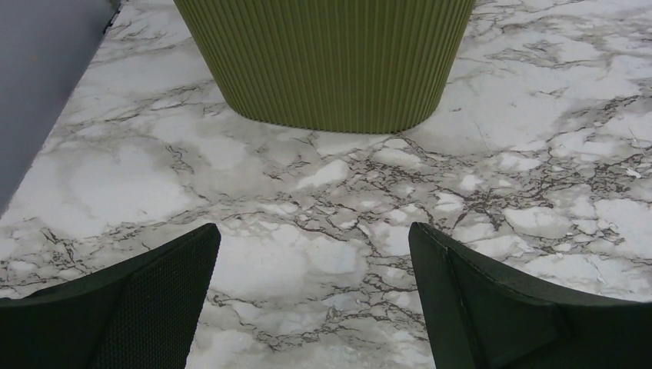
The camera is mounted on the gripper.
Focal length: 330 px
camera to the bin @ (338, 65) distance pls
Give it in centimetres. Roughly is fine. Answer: 21 centimetres
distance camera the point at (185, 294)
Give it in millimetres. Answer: 115 millimetres
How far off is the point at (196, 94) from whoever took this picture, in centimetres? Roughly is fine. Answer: 31 centimetres
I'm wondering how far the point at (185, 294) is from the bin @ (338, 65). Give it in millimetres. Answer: 160 millimetres
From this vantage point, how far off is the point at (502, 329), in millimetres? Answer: 74 millimetres
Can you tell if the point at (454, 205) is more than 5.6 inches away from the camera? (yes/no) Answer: yes
